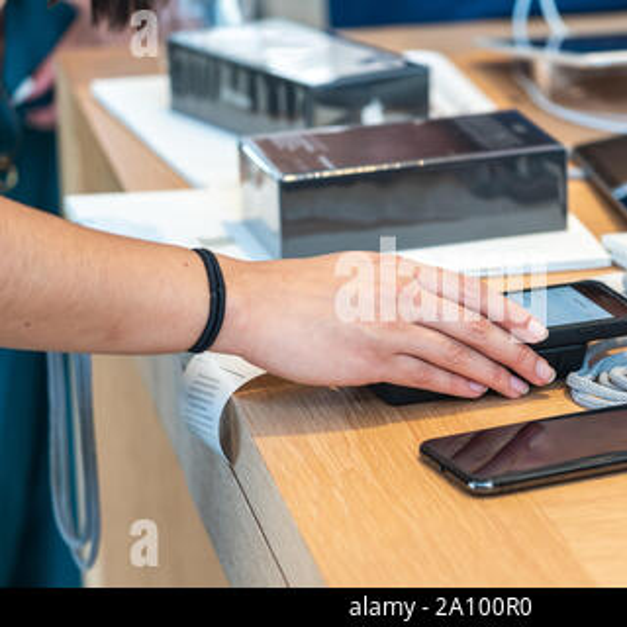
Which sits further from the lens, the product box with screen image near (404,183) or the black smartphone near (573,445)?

The product box with screen image

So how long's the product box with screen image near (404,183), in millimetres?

178 mm

